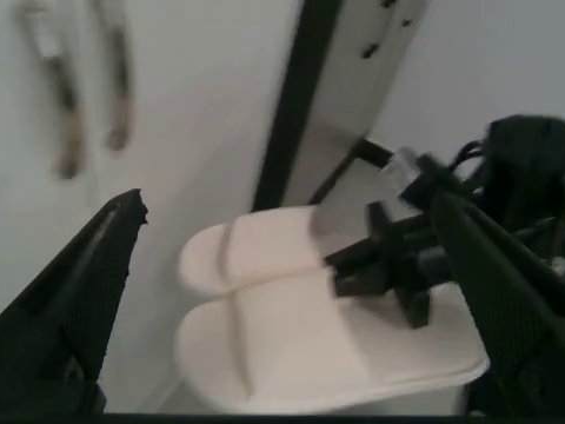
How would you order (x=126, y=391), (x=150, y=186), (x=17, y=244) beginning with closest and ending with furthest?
(x=17, y=244) < (x=150, y=186) < (x=126, y=391)

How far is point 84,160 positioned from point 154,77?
92 mm

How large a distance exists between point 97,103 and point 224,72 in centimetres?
16.6

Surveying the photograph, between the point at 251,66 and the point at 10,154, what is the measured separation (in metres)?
0.289

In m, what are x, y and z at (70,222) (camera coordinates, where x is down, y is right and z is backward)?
(0.007, -0.156, -0.273)

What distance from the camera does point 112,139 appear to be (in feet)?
0.940

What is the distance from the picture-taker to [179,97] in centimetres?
34.6

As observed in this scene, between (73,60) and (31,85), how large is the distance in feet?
0.110

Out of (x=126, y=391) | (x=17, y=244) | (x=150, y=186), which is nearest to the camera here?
(x=17, y=244)

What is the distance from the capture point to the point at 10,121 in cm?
21.0

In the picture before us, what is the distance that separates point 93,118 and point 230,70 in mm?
183

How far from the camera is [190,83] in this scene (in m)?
0.353

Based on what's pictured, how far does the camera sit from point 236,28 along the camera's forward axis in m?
0.395

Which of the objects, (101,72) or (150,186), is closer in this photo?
(101,72)

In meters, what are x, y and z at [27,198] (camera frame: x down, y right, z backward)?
(-0.009, -0.163, -0.235)

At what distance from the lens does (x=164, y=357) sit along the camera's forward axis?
49.0 cm

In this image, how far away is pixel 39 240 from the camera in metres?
0.253

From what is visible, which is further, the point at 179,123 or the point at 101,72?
the point at 179,123

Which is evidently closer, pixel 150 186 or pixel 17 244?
pixel 17 244

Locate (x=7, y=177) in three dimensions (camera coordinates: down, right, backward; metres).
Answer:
(-0.021, -0.164, -0.218)

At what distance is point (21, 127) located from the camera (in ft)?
0.714

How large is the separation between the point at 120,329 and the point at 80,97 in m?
0.238

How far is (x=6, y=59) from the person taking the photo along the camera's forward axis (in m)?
0.199
